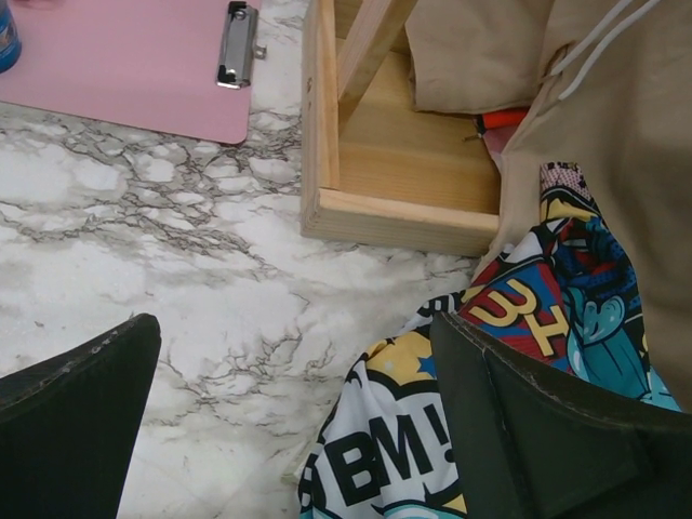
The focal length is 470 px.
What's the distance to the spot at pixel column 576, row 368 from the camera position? 27.7 cm
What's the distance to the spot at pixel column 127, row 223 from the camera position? 33.2 cm
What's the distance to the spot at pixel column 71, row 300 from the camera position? 30.1 cm
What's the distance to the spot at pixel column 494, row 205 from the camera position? 45.7 cm
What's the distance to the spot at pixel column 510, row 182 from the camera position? 39.7 cm
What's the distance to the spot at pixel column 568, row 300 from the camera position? 31.9 cm
